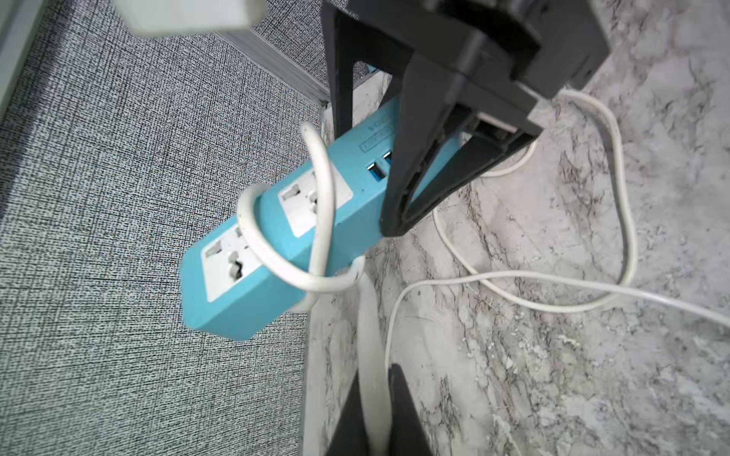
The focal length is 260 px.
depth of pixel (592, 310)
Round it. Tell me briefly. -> Pixel (592, 310) sits about 27cm away.
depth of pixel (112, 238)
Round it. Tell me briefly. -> Pixel (112, 238) sits about 38cm away.
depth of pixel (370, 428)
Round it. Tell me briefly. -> Pixel (370, 428) sits about 6cm away.
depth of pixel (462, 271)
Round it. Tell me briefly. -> Pixel (462, 271) sits about 36cm away.
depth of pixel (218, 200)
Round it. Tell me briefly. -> Pixel (218, 200) sits about 50cm away.
